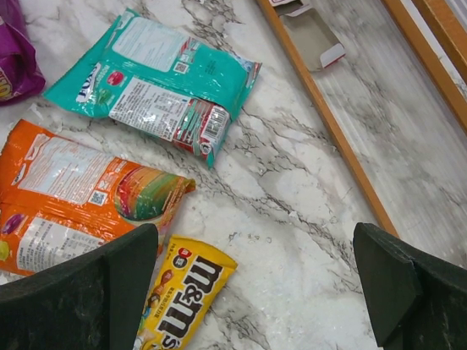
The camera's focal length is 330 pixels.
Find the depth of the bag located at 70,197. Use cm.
27.2 centimeters

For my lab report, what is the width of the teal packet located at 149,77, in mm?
161 millimeters

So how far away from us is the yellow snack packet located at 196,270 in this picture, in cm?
28.8 centimeters

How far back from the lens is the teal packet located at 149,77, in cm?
32.2 centimeters

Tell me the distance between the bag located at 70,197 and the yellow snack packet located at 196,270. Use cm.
12.0 centimeters

